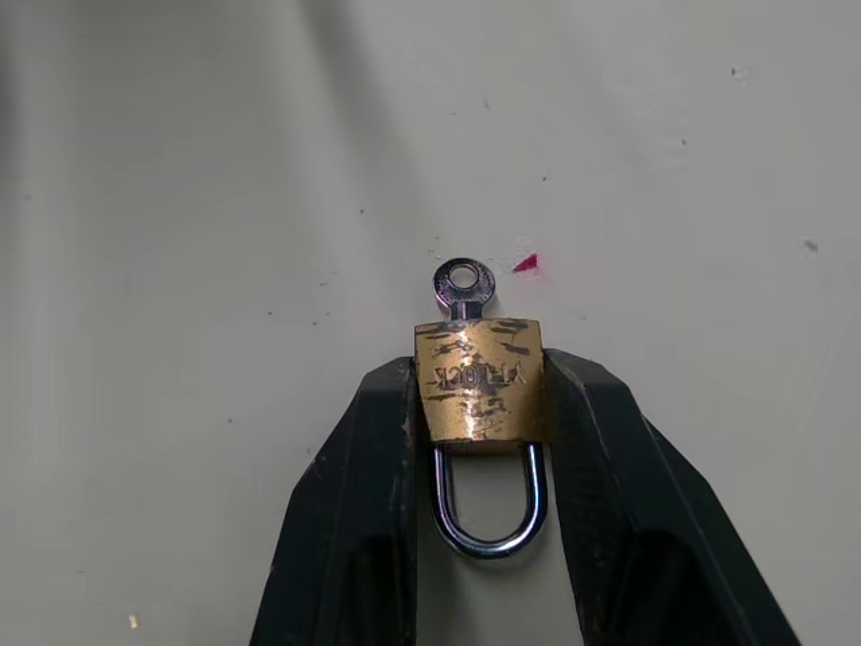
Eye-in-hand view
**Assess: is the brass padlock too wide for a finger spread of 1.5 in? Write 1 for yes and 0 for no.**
0

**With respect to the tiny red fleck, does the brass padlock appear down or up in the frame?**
down

